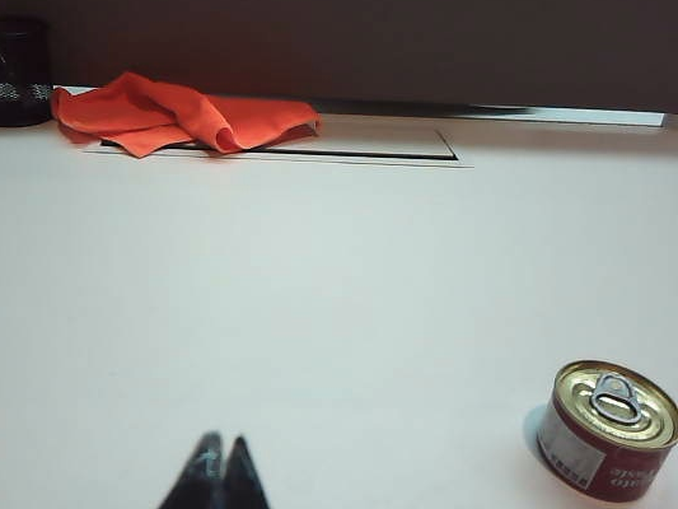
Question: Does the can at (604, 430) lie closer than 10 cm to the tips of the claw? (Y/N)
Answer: N.

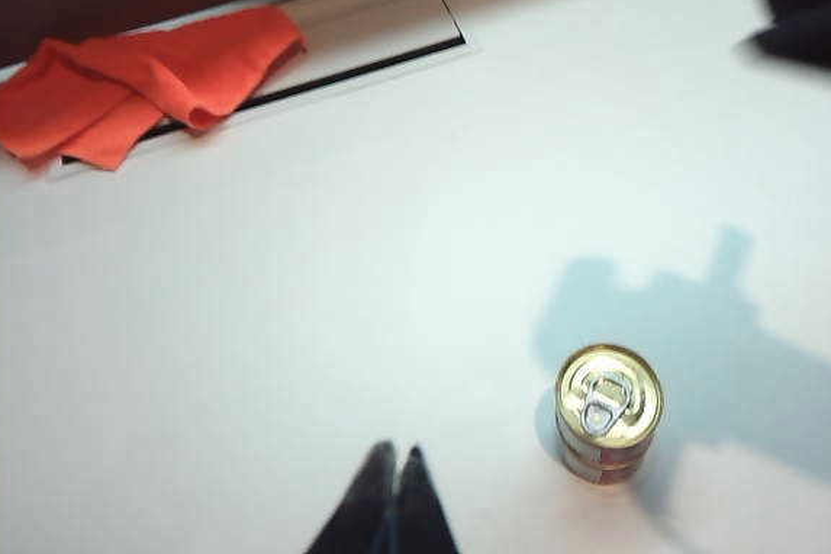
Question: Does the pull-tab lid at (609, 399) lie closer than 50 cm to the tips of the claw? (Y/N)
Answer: Y.

